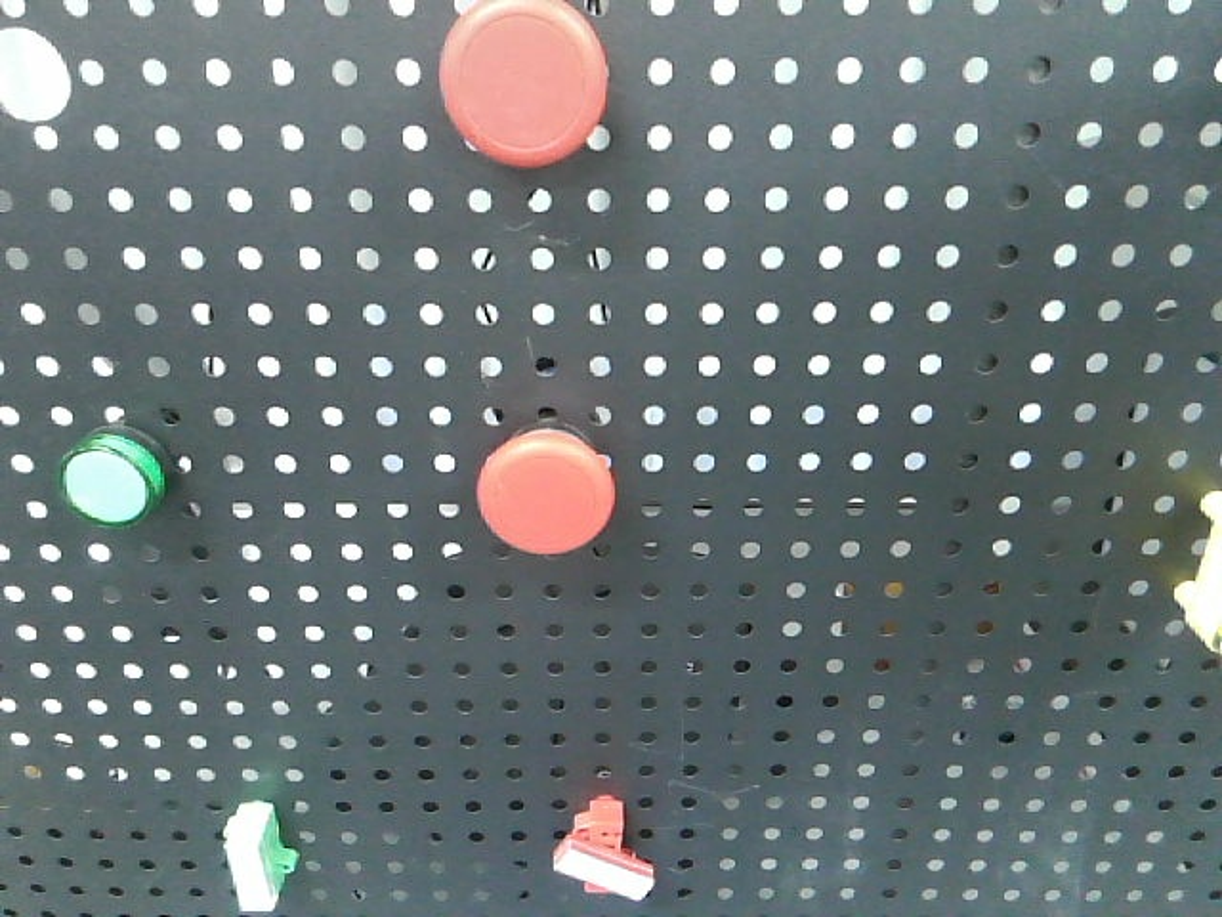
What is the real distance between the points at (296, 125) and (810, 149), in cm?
13.3
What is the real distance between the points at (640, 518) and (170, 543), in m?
0.149
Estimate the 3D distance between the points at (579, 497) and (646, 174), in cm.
8.9
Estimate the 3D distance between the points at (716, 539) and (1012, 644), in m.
0.111
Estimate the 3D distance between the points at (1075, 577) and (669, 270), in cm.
17.0
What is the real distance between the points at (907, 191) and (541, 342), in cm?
10.8
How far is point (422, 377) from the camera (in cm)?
27.2
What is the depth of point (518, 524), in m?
0.268
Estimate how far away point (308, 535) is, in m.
0.296
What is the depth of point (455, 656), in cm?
31.7
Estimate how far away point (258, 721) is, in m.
0.330
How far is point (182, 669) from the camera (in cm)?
32.0
